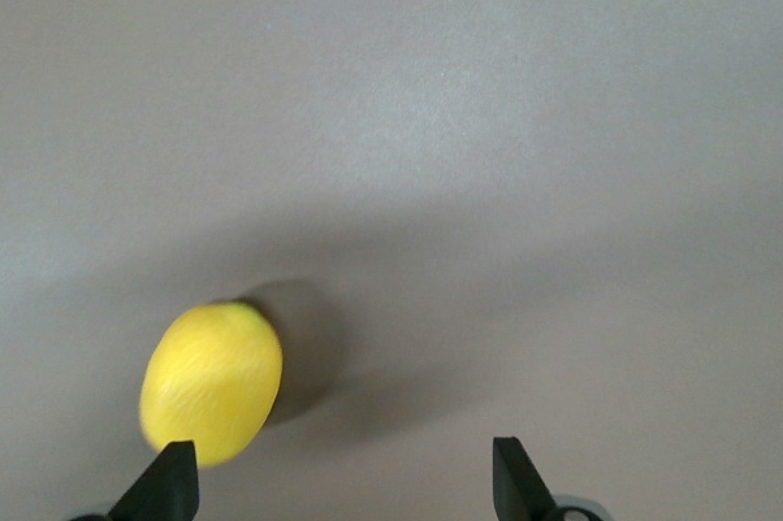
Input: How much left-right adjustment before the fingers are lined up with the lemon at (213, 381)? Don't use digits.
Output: Left by six centimetres
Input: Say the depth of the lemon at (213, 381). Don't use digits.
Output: Twenty-two centimetres
